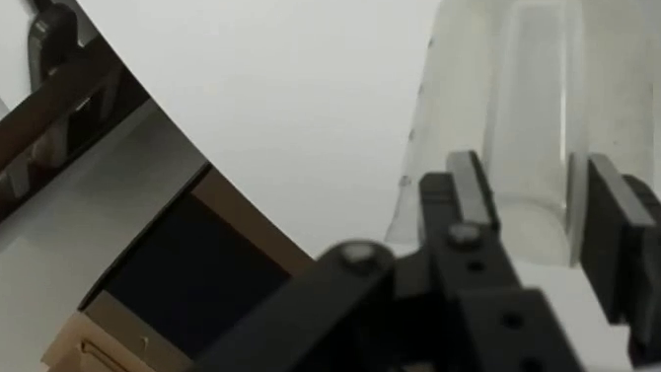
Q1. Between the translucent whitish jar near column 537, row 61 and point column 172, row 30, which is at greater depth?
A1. Farther: point column 172, row 30

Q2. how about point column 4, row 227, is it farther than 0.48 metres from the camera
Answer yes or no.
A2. Yes.

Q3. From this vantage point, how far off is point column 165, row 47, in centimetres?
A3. About 41.1 centimetres.

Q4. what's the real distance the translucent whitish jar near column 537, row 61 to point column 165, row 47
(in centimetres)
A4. Close to 27.7 centimetres.

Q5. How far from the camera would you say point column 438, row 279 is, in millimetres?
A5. Close to 119 millimetres.

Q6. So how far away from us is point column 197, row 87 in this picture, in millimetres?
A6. I'd say 422 millimetres.

